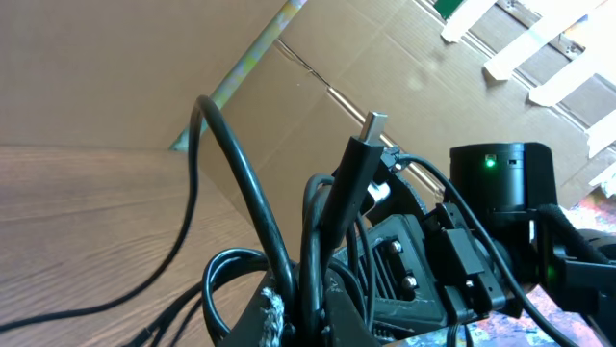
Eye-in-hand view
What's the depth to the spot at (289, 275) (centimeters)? 7.7 centimeters from the camera.
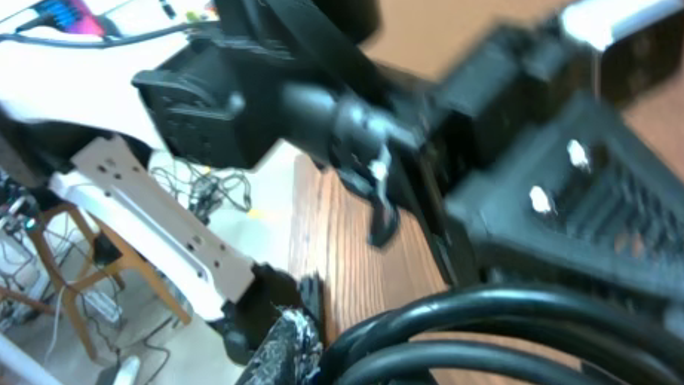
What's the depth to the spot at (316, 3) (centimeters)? 18.2 centimeters from the camera.
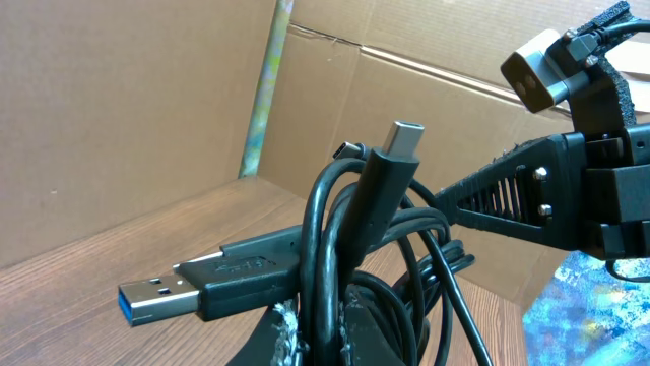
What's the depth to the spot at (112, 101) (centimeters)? 54.4 centimeters from the camera.
